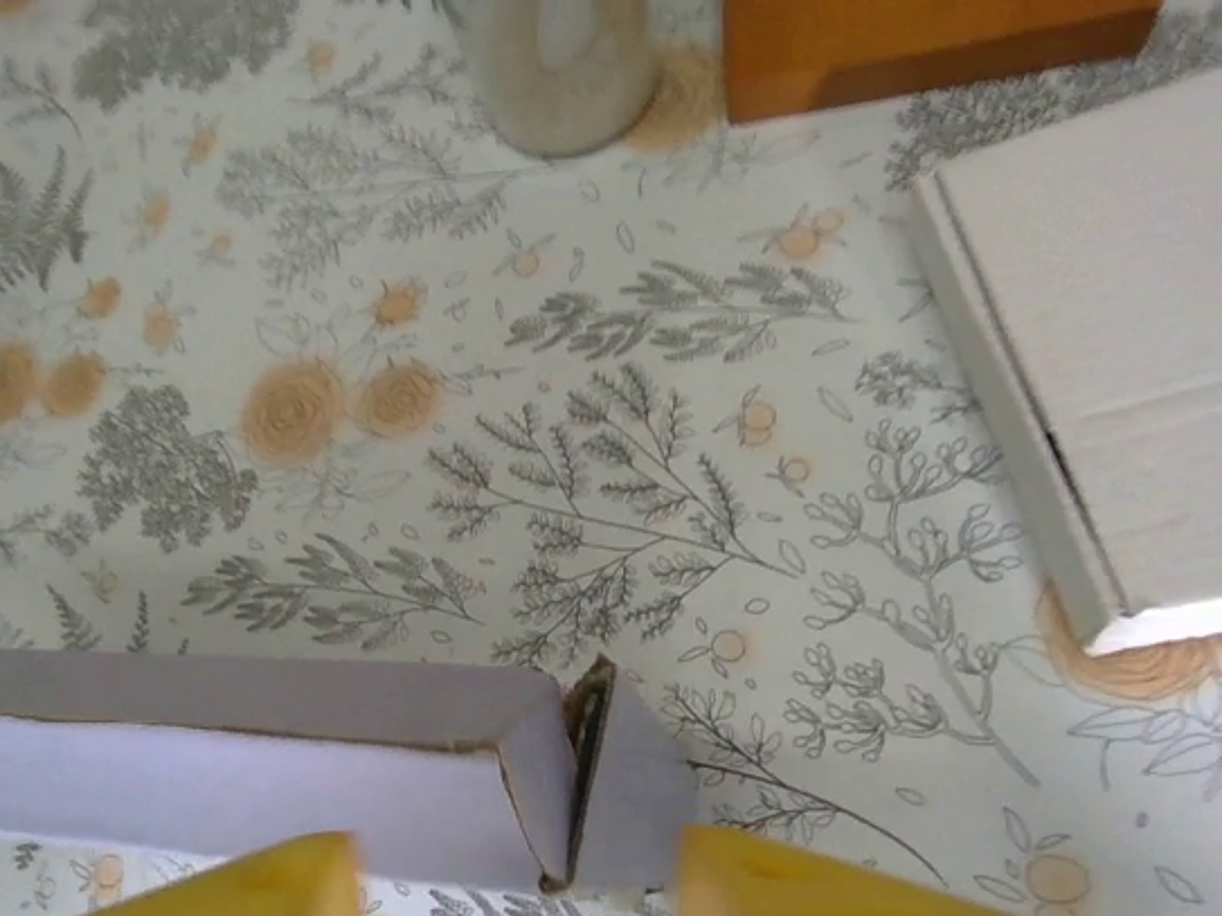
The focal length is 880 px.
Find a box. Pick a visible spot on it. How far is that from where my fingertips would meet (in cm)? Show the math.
Where the fingertips would meet: at (519, 874), depth ≈ 9.3 cm
Box: at (1070, 241), depth ≈ 21.8 cm
Ahead = object depth - fingertip depth = 21.8 - 9.3 = 12.5 cm
Right of the fingertips ≈ 13.9 cm
Down from the fingertips ≈ -11.0 cm
Straight-line distance = sqrt(ahead^2 + right^2 + down^2) = sqrt(12.5^2 + 13.9^2 + (-11.0)^2) = 21.7 cm
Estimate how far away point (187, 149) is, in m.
0.374
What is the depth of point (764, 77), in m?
0.276
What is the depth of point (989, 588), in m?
0.230
